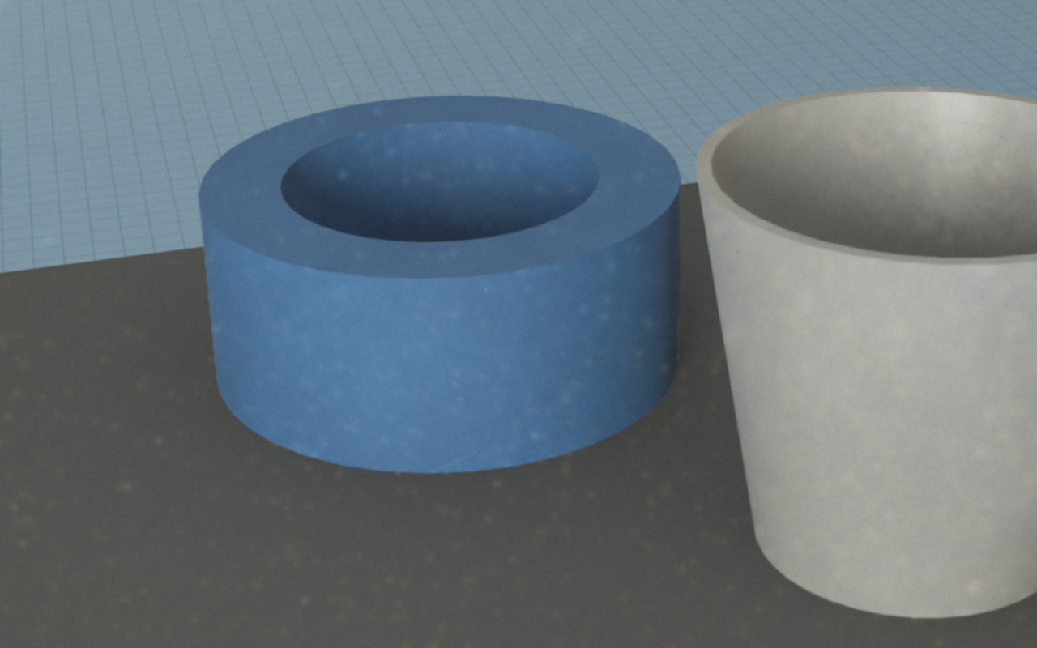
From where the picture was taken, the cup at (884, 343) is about 0.37m away.
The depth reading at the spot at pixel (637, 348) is 0.48m.
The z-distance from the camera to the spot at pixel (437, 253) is 0.46m.
